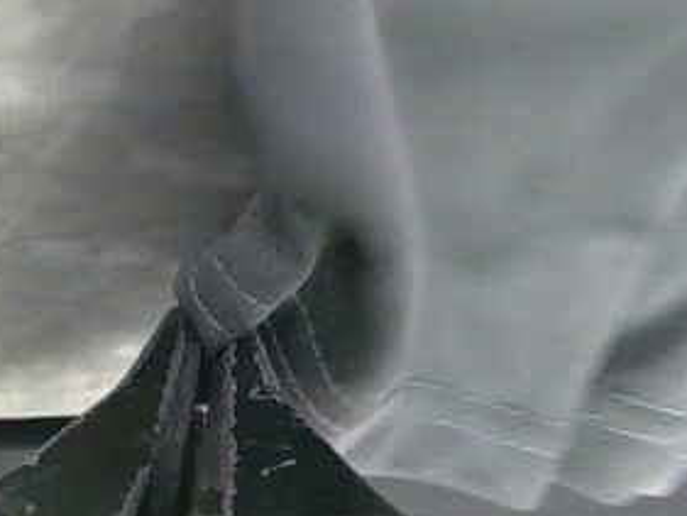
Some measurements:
> i need the depth for the surface at column 304, row 331
The picture puts the surface at column 304, row 331 at a depth of 0.153 m.
> i need the depth for the surface at column 551, row 206
The picture puts the surface at column 551, row 206 at a depth of 0.165 m.
> i need the depth for the surface at column 316, row 79
The picture puts the surface at column 316, row 79 at a depth of 0.128 m.
